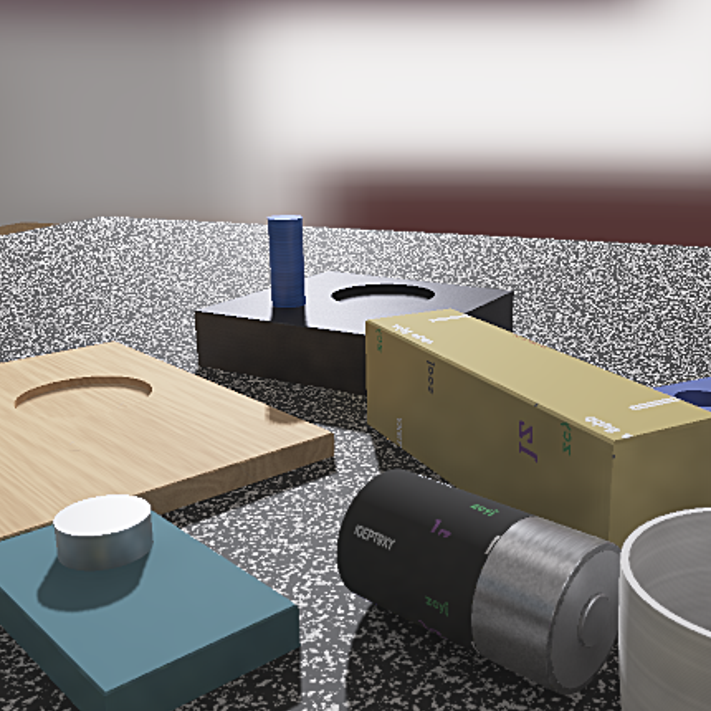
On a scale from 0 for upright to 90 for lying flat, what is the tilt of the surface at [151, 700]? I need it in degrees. 0
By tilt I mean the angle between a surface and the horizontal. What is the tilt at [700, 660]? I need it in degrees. 89
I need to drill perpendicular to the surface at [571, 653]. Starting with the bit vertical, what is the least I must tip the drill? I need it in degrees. 90
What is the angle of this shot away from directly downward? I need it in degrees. 74
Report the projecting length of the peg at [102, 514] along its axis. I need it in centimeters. 0.9
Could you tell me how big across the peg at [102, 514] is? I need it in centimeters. 2.3
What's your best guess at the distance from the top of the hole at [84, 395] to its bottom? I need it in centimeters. 0.3
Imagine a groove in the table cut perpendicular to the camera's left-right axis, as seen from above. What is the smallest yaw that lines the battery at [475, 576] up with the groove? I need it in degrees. 44
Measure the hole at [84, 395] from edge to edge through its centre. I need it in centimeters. 5.1
